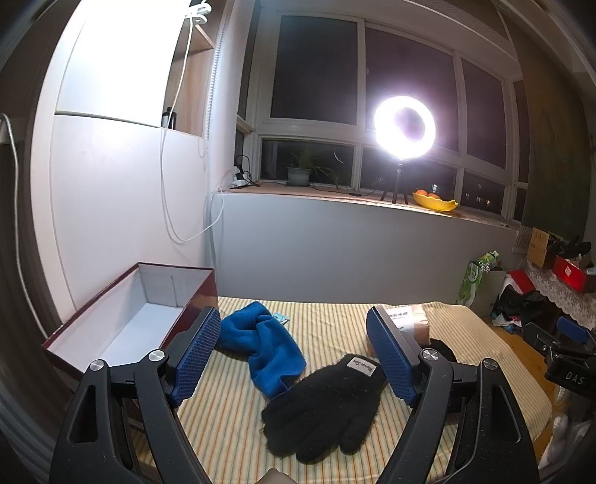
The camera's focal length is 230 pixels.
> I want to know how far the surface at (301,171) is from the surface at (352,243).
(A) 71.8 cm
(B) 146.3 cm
(A) 71.8 cm
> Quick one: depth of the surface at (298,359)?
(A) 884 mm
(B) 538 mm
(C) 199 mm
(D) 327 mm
(D) 327 mm
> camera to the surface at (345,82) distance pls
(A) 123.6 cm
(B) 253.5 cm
(A) 123.6 cm
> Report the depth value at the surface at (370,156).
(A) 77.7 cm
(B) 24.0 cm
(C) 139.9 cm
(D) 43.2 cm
(C) 139.9 cm
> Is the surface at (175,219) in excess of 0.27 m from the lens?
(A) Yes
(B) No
(A) Yes
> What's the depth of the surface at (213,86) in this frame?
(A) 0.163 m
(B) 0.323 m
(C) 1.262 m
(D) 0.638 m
(D) 0.638 m
